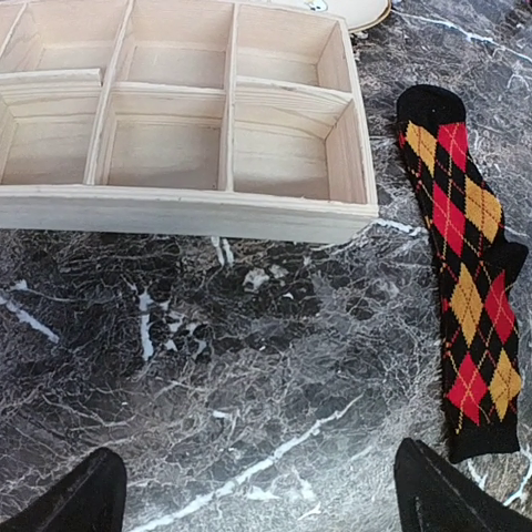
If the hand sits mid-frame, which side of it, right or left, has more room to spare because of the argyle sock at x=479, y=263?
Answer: left
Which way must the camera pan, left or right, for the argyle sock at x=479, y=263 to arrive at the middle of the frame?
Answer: right
